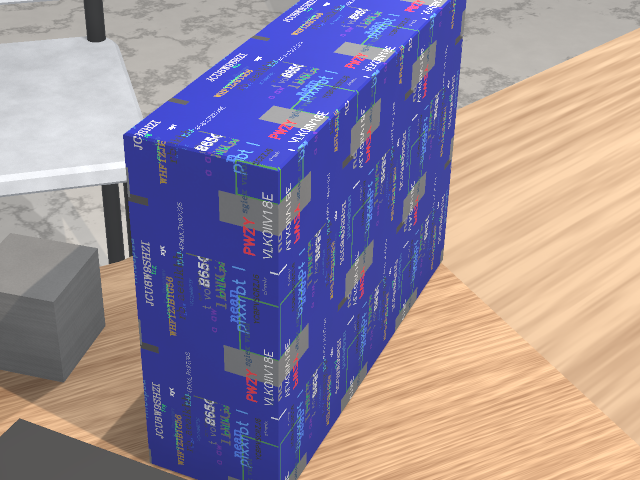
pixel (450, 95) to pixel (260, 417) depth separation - 11 cm.
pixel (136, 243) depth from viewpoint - 43 cm.
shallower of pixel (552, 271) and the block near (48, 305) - The block near (48, 305).
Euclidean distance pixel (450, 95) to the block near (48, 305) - 22 cm.
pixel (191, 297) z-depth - 43 cm.
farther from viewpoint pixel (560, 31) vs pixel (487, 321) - Pixel (560, 31).
